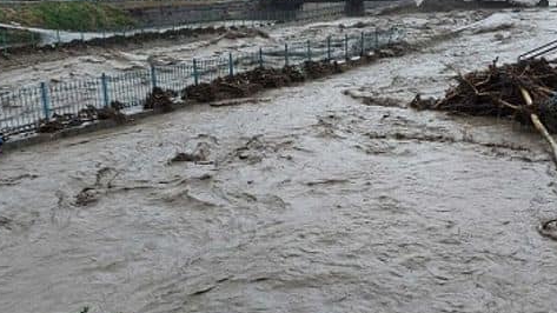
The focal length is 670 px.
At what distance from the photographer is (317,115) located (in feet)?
67.1

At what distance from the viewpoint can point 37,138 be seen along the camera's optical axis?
18.3 meters

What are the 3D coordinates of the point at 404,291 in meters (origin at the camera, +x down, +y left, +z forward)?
(1.77, -1.65, 8.73)

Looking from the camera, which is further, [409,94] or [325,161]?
[409,94]

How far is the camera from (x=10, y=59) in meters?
34.4

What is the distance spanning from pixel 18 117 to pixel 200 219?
11593 mm

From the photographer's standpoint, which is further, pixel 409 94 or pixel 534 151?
pixel 409 94

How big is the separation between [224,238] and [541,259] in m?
4.89

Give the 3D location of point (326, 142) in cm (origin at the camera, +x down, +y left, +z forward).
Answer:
(-35, -124, 1717)

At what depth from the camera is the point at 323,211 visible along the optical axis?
1196 centimetres

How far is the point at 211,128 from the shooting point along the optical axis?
19.3 m

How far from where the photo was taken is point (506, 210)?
1154 cm

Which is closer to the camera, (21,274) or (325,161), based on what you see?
(21,274)

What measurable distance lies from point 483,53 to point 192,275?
3112 centimetres

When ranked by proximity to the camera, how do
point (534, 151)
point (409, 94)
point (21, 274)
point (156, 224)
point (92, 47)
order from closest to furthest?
1. point (21, 274)
2. point (156, 224)
3. point (534, 151)
4. point (409, 94)
5. point (92, 47)

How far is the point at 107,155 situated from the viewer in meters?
16.8

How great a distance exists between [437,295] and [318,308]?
1.55 metres

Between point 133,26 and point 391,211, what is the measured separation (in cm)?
4384

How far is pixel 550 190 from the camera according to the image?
12519 mm

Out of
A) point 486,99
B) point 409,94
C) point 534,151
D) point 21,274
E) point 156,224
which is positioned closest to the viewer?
point 21,274

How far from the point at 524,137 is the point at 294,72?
12059 millimetres

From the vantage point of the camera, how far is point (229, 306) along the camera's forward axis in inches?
340

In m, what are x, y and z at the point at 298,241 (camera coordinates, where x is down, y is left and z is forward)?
(1.35, -0.32, 10.61)
